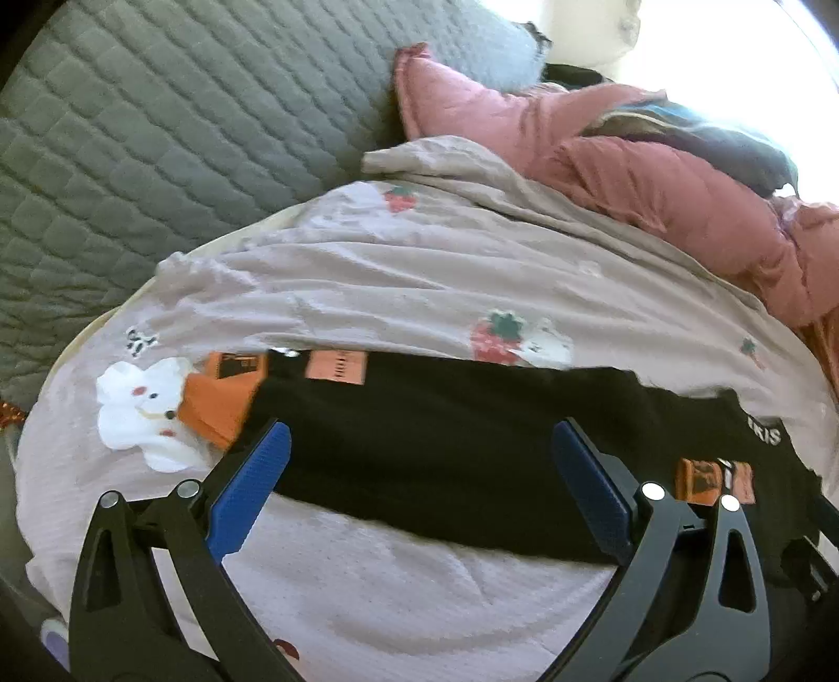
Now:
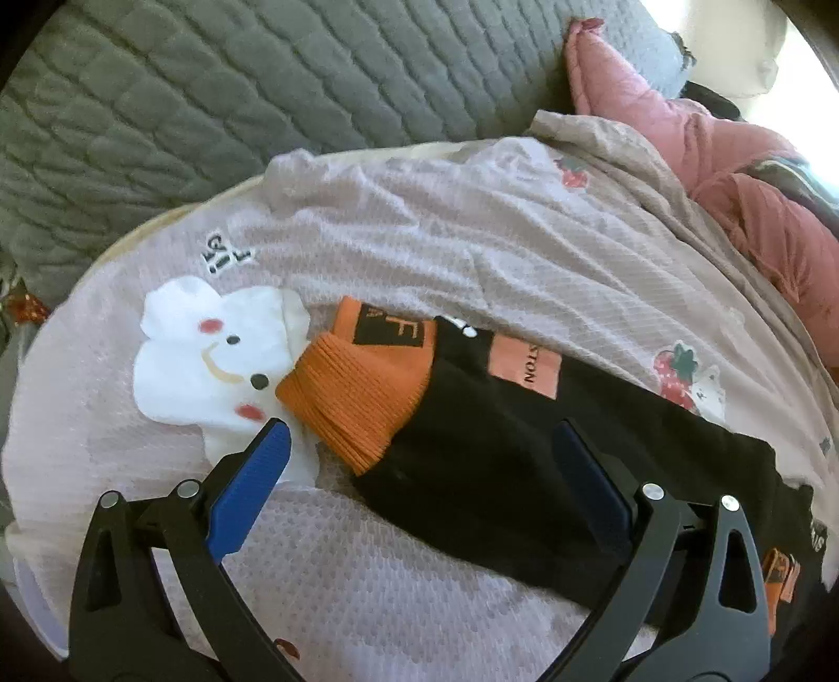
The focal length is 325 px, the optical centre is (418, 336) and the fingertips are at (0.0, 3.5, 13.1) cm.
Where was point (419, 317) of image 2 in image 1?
[257, 353]
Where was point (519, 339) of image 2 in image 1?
[332, 349]
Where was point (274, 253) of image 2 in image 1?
[170, 334]
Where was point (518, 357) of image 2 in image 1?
[329, 362]
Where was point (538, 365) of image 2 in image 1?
[347, 364]
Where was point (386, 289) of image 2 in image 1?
[239, 340]
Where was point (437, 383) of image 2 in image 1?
[261, 389]
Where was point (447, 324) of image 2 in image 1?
[274, 352]
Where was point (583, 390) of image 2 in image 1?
[391, 373]
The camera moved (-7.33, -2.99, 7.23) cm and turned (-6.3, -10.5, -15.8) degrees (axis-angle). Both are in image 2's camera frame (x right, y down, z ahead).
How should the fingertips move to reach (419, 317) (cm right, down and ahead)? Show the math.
Same point in image 1: (257, 353)
Lens distortion: too large to triangulate
Estimated depth ≈ 17.1 cm
Right of the camera = (x - centre x) * depth / focal length = (419 - 418) * 17.1 / 325 = 0.1 cm
Down from the camera = (y - centre y) * depth / focal length = (317 - 336) * 17.1 / 325 = -1.0 cm
From the fingertips = (right, down, depth) - fingertips = (0.1, -1.0, 17.1) - (0.0, 3.5, 13.1) = (0.1, -4.5, 4.0) cm
Between the fingers? no
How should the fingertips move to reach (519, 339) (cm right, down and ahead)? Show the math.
Same point in image 1: (332, 349)
Lens distortion: small
With the camera's turn undone = (332, 349) rotated by (6.3, 10.5, 15.8) degrees = (397, 298)
Disparity in x = 397 - 519 = -122 px
Pixels from centre = 397 - 418 = -21 px
Depth = (focal length * move right - pixels from centre * move ahead) / disparity = (325 * (-7.33) - (-21) * 7.23) / (-122) = (-2382.25 - (-151.83)) / (-122) = -2230.42 / (-122) = 18.3 cm
Right of the camera ≈ 5.9 cm
Down from the camera ≈ 0.2 cm
From the fingertips = (right, down, depth) - fingertips = (5.9, 0.2, 18.3) - (0.0, 3.5, 13.1) = (5.9, -3.3, 5.2) cm
Between the fingers? no
